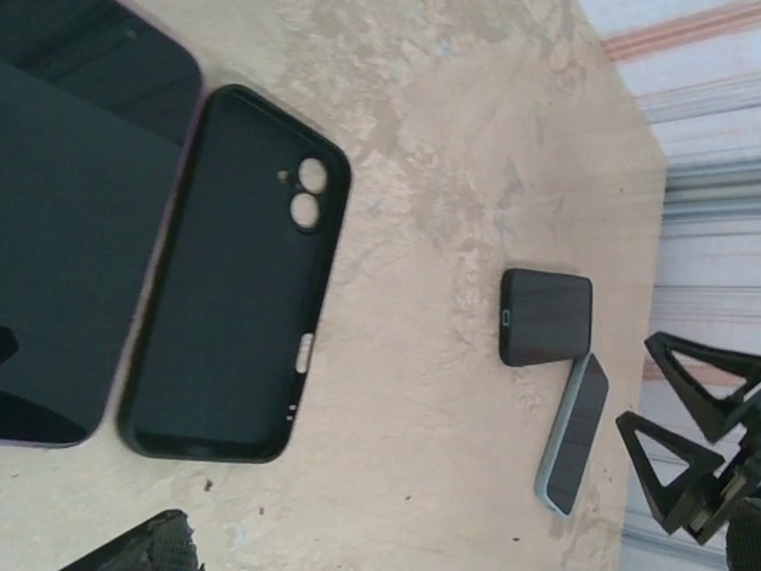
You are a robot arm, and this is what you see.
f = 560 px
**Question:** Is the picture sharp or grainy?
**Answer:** Grainy

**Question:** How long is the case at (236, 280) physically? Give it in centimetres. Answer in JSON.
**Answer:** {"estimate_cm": 15.2}

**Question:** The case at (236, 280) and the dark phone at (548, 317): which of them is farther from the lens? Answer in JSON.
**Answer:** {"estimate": "dark phone"}

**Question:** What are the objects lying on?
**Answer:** A worn, beige, stained surface

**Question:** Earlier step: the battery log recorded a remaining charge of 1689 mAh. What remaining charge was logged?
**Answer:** The logged remaining charge was 1689 mAh.

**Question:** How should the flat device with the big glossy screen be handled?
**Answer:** Gently, by its edges

